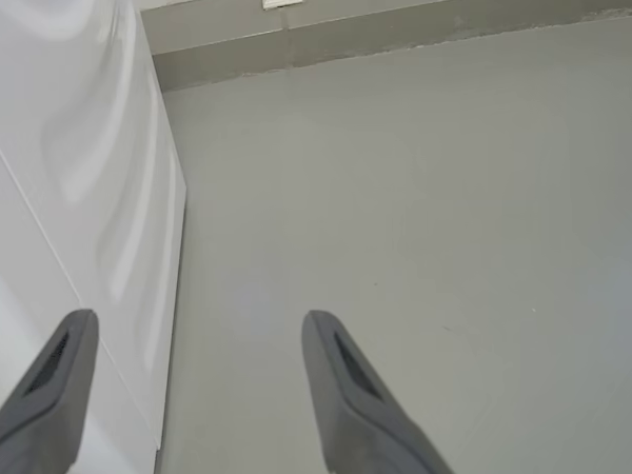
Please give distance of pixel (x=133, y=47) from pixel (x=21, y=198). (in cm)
33.5 centimeters
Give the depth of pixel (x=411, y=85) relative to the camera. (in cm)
95.0 centimeters
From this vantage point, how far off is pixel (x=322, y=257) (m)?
0.650 meters
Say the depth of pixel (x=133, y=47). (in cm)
52.5 centimeters
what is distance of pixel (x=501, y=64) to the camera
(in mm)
972 millimeters
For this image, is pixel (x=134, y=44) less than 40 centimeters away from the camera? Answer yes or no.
no
